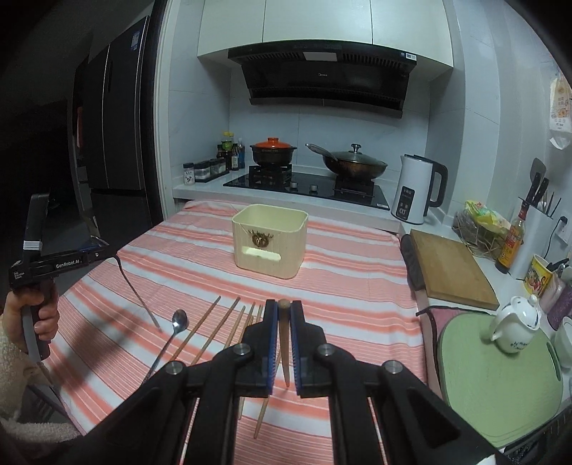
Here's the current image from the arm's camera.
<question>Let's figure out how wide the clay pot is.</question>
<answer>203 mm</answer>
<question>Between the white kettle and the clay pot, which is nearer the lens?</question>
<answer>the white kettle</answer>
